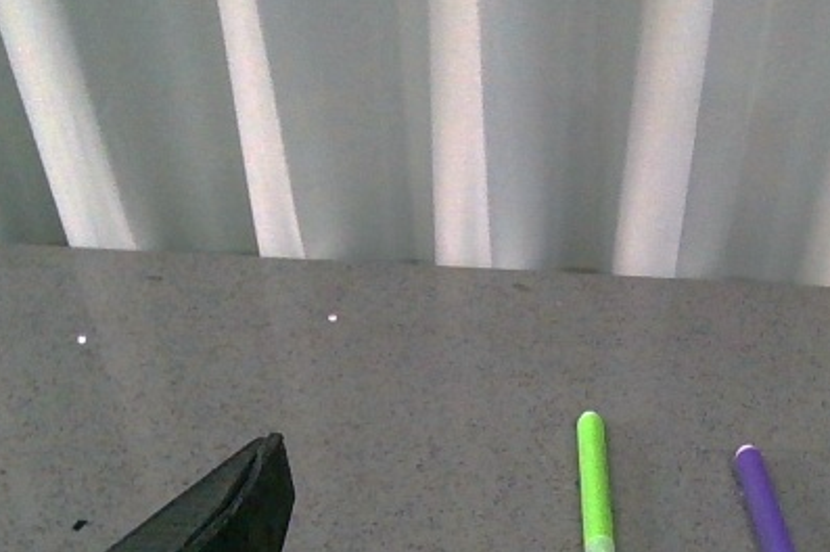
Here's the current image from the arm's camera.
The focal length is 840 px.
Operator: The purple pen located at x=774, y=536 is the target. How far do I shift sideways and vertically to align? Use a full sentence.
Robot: The gripper is lined up with the purple pen located at x=774, y=536 once it moves 4.4 in to the right and 10.0 in down.
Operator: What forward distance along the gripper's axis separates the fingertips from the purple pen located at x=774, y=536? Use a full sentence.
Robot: Counting only the direction the gripper points, the purple pen located at x=774, y=536 is ahead of the jaw tips by 9.2 in.
